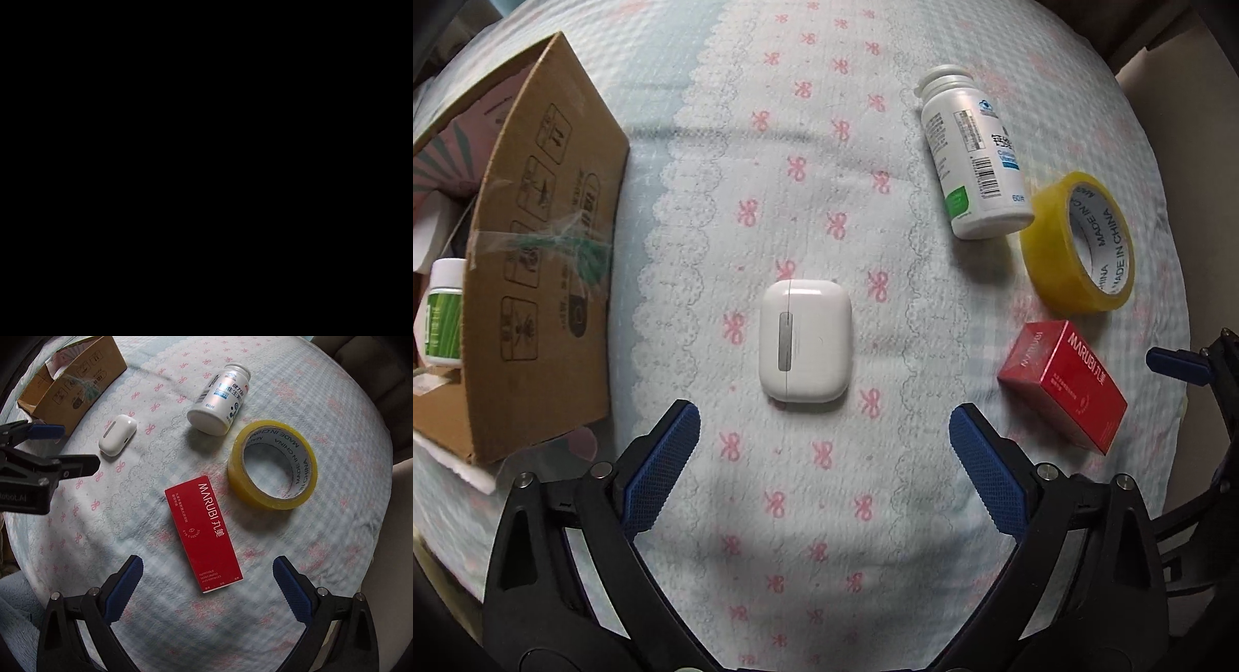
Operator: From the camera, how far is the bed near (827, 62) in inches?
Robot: 6
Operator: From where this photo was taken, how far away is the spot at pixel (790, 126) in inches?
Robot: 6
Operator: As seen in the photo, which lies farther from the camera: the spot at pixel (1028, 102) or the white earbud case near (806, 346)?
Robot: spot at pixel (1028, 102)
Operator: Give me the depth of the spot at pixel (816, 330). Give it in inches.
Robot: 6
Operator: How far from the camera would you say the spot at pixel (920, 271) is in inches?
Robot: 6
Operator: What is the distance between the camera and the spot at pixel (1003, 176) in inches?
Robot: 5
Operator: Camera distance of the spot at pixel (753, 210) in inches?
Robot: 6
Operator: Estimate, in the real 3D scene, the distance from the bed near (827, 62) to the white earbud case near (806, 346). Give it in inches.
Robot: 7
